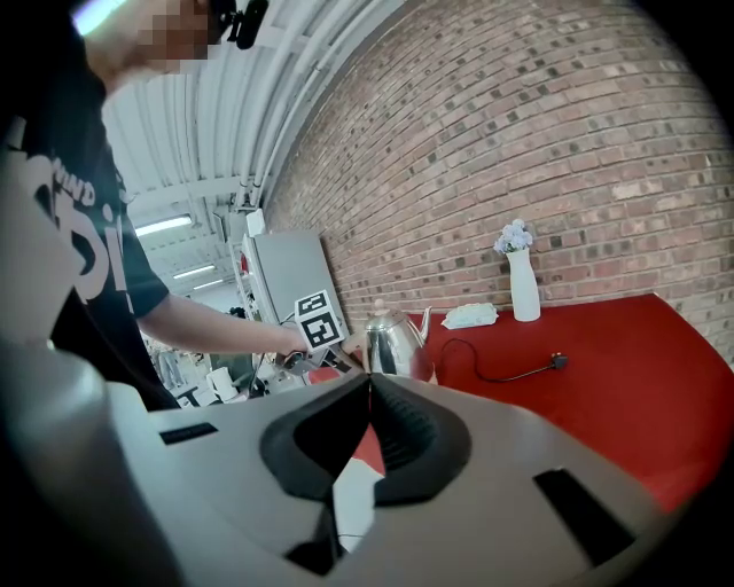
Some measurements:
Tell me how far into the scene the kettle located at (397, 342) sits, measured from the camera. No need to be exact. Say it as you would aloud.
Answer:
Thirty-four centimetres.
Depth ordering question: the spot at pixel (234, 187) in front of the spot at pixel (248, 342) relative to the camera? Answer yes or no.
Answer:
No.
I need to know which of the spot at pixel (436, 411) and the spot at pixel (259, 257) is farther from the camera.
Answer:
The spot at pixel (259, 257).
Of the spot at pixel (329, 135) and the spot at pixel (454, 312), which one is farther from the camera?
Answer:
The spot at pixel (329, 135).
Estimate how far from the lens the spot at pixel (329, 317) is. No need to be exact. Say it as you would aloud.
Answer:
Twenty-eight centimetres.
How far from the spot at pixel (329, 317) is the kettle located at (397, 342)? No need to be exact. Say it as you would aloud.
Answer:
Fifteen centimetres.
